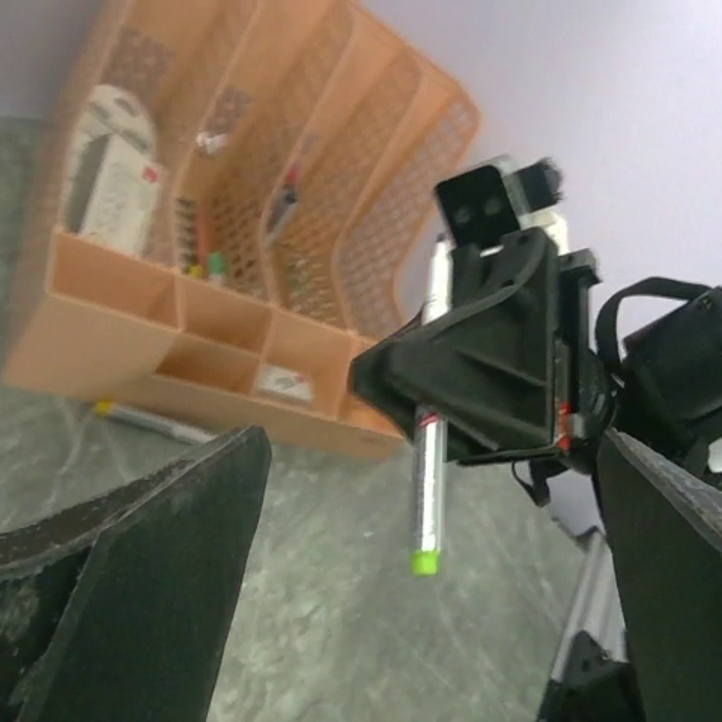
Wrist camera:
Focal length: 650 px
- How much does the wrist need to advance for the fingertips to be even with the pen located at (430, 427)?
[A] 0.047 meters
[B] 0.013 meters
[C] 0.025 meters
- A
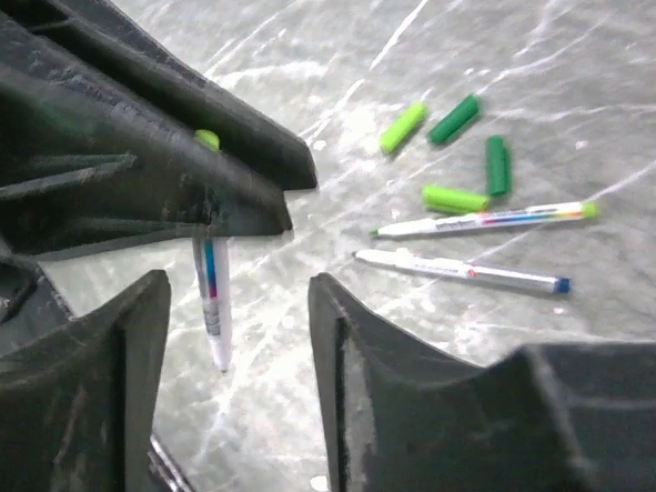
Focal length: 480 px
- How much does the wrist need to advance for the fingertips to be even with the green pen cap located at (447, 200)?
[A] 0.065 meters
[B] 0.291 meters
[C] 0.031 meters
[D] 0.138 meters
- D
